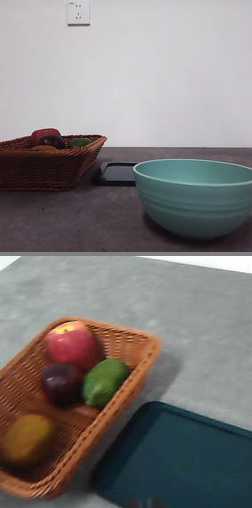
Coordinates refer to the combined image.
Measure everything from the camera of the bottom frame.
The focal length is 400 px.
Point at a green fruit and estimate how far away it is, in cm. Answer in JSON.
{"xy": [106, 379], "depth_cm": 52.6}
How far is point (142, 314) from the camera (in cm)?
71.8
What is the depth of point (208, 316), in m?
0.687
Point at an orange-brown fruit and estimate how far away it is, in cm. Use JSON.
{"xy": [27, 436], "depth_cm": 48.2}
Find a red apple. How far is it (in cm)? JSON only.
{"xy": [71, 341], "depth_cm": 56.2}
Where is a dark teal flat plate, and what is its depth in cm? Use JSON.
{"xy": [224, 488], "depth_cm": 45.9}
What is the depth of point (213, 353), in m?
0.621
